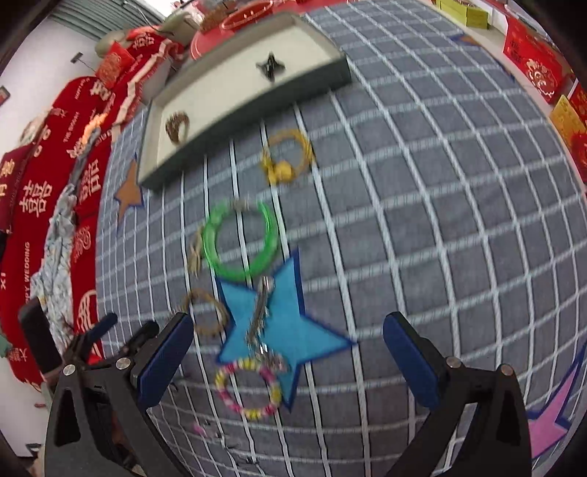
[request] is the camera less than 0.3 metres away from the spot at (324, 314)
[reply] Yep.
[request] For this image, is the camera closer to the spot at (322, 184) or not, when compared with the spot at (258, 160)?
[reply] Yep.
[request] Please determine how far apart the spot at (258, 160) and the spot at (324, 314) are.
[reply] 0.137 metres.
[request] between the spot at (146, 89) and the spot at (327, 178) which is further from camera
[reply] The spot at (146, 89).
